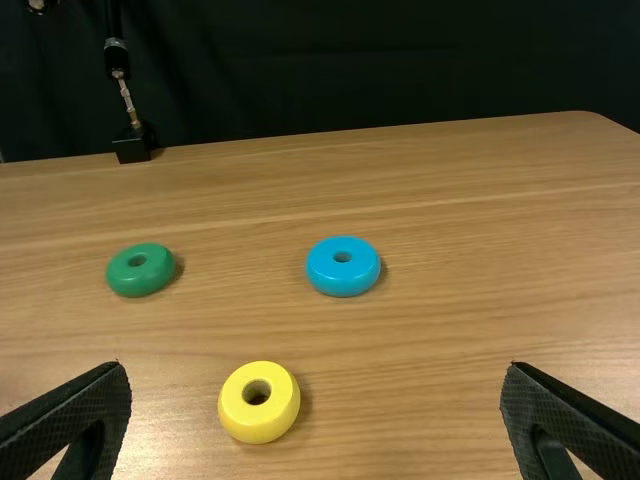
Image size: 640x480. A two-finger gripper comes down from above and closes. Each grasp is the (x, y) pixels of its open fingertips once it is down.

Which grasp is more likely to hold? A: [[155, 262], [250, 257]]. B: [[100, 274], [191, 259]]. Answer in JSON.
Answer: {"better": "B", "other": "finger_hits_object"}

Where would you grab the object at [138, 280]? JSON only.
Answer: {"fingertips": [[97, 293], [186, 258]]}

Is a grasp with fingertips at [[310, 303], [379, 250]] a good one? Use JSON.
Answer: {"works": true}

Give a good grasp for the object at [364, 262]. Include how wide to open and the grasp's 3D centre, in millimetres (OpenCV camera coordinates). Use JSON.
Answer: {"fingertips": [[294, 273], [392, 271]], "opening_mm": 83, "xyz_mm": [26, 26, 333]}

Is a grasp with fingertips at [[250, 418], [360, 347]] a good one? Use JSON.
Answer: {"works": false, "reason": "finger_hits_object"}

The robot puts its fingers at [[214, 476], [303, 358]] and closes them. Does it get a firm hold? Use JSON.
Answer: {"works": true}

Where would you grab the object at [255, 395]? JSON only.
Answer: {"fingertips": [[204, 430], [315, 389]]}

